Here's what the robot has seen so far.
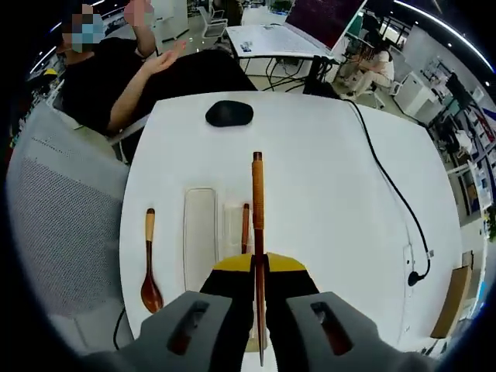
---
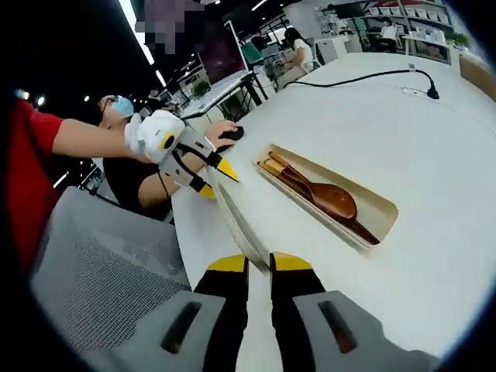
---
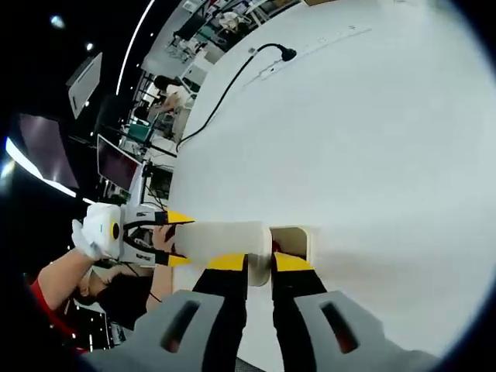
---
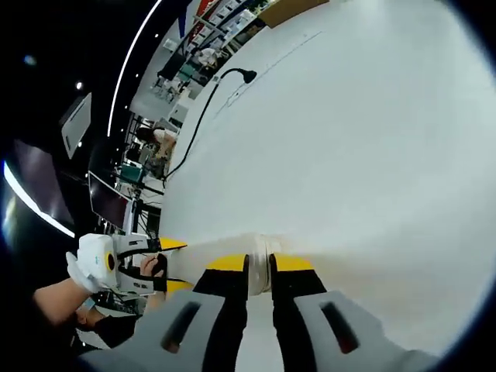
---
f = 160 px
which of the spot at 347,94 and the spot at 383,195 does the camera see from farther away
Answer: spot at 347,94
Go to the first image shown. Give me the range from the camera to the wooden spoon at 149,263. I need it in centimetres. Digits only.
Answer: 19.4
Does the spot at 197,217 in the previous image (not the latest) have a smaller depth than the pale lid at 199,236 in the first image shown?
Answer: No.
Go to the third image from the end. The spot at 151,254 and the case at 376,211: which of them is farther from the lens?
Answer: spot at 151,254
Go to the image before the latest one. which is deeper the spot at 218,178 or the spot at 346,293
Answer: spot at 218,178
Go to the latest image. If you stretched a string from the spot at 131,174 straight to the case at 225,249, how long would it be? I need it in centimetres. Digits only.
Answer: 186.0
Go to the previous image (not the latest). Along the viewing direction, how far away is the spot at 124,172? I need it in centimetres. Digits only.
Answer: 56.6
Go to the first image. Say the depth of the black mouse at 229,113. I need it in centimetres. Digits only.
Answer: 31.1
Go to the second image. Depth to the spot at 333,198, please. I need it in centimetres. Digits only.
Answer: 16.8
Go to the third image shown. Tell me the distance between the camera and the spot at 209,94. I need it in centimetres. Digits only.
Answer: 58.6
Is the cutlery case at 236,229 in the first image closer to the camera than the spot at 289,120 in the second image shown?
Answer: Yes.
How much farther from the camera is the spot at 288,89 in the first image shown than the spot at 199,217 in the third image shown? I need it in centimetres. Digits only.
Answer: 127.8
